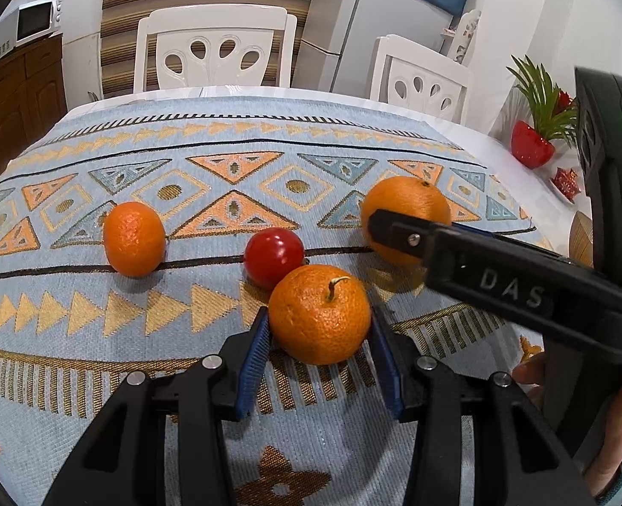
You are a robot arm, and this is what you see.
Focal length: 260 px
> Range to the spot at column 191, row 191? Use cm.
17.7
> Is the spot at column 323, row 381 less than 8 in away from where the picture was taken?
Yes
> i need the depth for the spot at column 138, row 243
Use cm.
11.2
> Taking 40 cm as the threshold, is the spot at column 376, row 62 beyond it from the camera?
Yes
